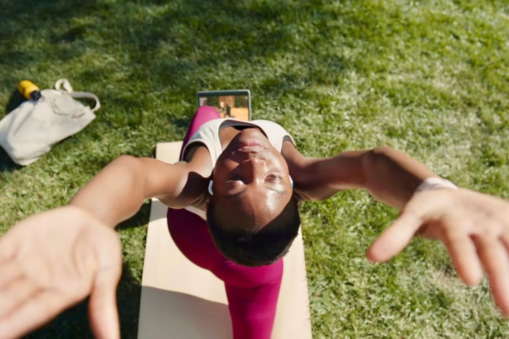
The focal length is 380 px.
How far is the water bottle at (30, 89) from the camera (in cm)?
301.2
